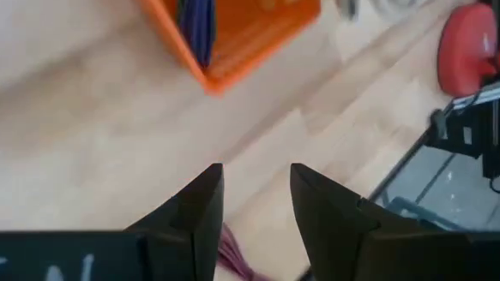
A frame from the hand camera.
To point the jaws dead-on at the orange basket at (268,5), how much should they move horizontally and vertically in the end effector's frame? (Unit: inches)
0.7 right / 2.9 up
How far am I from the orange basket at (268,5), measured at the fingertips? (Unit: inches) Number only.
6.9
